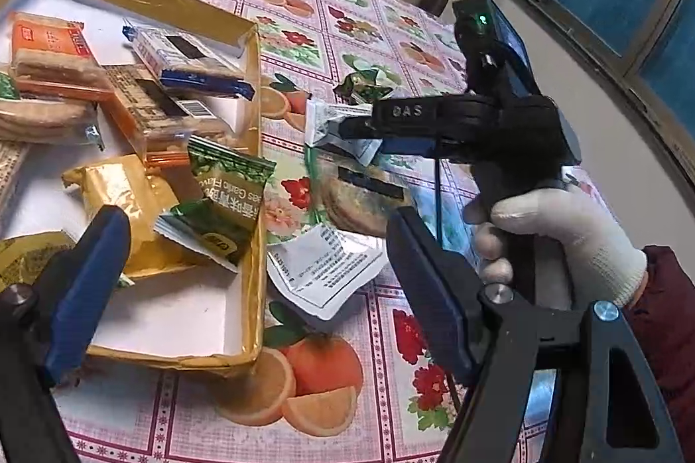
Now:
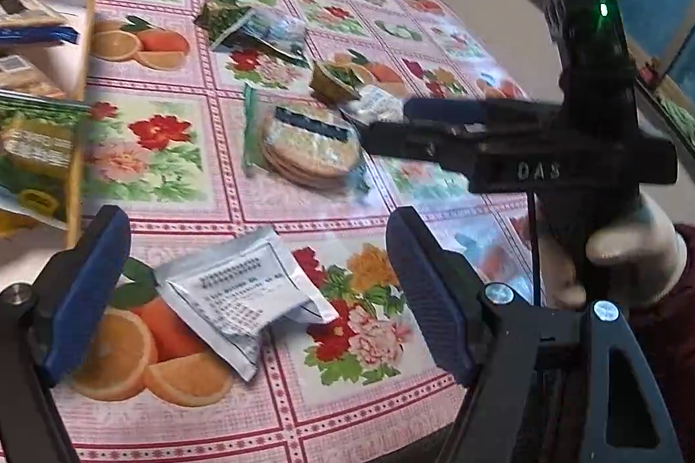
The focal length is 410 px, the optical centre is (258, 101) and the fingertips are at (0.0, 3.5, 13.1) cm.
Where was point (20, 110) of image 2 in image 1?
[218, 160]
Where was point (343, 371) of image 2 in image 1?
[435, 420]
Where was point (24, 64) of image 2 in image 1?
[208, 112]
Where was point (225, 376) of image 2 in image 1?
[347, 413]
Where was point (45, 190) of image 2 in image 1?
[229, 236]
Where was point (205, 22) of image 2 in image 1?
[347, 94]
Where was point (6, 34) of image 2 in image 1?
[192, 79]
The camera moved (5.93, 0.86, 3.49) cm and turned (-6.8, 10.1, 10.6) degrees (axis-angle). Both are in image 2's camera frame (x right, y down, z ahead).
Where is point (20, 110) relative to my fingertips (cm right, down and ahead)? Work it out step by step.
In image 1: (218, 160)
Lens distortion: too large to triangulate
Depth: about 17.0 cm
Right of the camera: about -11.2 cm
Down from the camera: about 0.4 cm
Offset = (right, down, depth) - fingertips = (-11.2, 0.4, 17.0) - (0.0, 3.5, 13.1) = (-11.2, -3.1, 3.9) cm
Would closing now pinch that exact spot? no
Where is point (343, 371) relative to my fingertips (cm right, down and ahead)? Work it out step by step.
In image 1: (435, 420)
Lens distortion: too large to triangulate
Depth: about 17.6 cm
Right of the camera: about 4.4 cm
Down from the camera: about 14.0 cm
Offset = (right, down, depth) - fingertips = (4.4, 14.0, 17.6) - (0.0, 3.5, 13.1) = (4.4, 10.5, 4.5) cm
Would closing now pinch that exact spot? no
